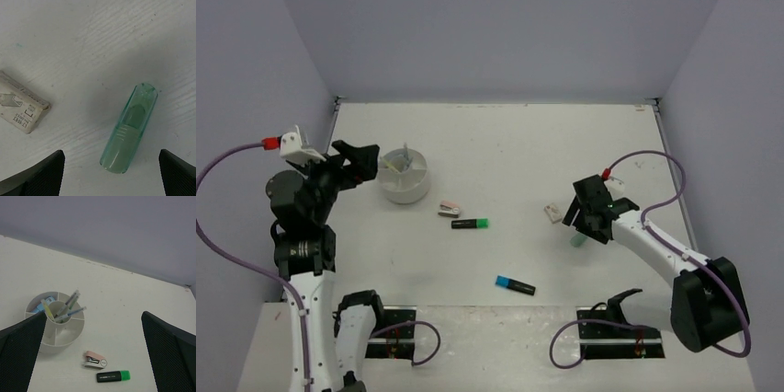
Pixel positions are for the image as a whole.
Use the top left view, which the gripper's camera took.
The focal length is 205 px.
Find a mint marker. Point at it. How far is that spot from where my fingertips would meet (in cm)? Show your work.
Where the fingertips would meet: at (112, 150), depth ≈ 14.9 cm
Mint marker: at (129, 128), depth ≈ 17.3 cm
Ahead = object depth - fingertip depth = 17.3 - 14.9 = 2.4 cm
Right of the fingertips ≈ 1.4 cm
Down from the fingertips ≈ -1.6 cm
Total distance = √(ahead² + right² + down²) = √(2.4² + 1.4² + (-1.6)²) = 3.2 cm
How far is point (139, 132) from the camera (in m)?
0.174
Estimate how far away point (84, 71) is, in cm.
17.3
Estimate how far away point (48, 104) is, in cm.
18.1
